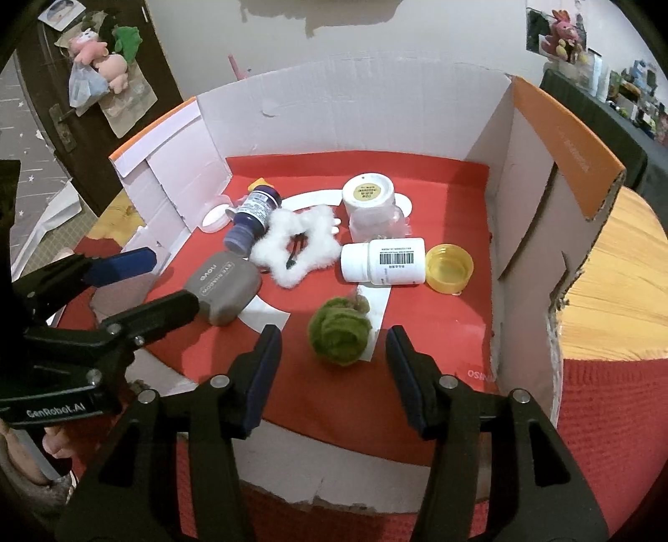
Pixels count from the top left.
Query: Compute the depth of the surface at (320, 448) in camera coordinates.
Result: 9.6 cm
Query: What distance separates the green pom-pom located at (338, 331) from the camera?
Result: 11.3 cm
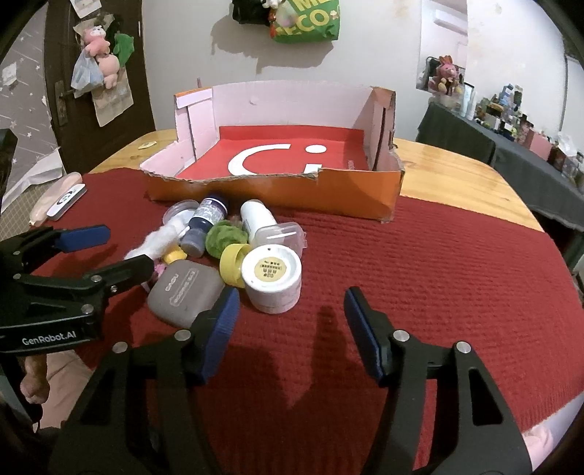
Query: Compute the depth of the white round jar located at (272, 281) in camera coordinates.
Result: 12.4 cm
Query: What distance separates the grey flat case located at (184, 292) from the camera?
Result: 12.9 cm
